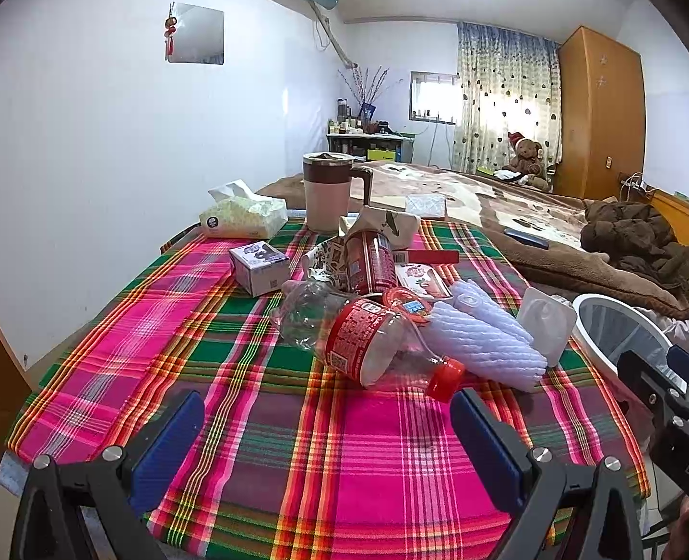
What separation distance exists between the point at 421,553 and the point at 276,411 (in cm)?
13.6

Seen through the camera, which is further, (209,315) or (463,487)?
(209,315)

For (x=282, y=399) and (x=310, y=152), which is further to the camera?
(x=310, y=152)

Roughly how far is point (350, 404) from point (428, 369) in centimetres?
6.2

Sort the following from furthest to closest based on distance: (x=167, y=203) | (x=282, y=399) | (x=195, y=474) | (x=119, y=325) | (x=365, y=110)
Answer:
(x=365, y=110), (x=167, y=203), (x=119, y=325), (x=282, y=399), (x=195, y=474)

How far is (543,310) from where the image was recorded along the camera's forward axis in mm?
232

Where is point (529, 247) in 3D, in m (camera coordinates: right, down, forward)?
(0.480, -0.095, 0.660)

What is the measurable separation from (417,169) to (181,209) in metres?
1.403

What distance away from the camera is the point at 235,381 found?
8.27 inches

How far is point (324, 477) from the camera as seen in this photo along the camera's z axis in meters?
0.145

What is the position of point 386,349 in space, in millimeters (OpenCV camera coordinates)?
(28, 44, 188)

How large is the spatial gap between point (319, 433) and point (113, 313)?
0.959 feet

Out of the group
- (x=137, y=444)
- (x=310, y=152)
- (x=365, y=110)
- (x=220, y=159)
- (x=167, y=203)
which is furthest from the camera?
(x=365, y=110)

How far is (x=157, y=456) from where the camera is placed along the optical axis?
61 millimetres

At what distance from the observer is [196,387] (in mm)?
201

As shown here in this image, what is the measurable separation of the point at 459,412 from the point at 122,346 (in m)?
0.300

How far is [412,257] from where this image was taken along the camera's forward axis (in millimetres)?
340

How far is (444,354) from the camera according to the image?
0.221 meters

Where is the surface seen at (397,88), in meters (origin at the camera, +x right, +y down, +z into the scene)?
(0.534, -1.860, 2.405)

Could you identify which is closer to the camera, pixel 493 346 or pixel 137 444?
pixel 137 444

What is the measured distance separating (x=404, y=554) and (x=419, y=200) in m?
0.636

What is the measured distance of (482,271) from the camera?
0.395m

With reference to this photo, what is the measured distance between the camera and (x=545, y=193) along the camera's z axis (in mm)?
1594
